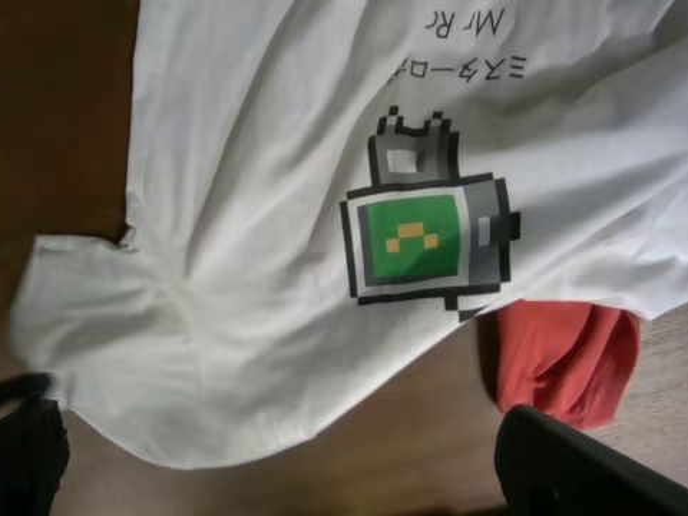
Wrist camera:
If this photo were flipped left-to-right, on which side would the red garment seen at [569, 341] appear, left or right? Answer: Left.
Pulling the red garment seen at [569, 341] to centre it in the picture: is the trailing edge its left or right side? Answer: Right.
